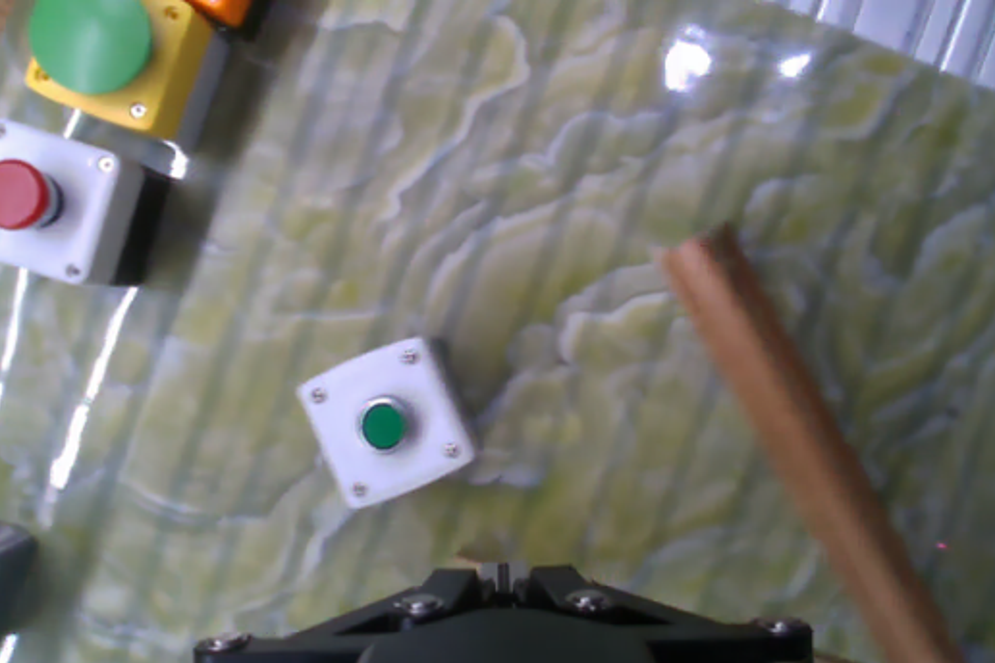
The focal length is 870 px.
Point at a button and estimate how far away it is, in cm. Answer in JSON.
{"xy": [16, 191], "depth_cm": 42.8}
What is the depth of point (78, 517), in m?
0.52
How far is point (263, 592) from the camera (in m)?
0.53
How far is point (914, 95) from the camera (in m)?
0.52
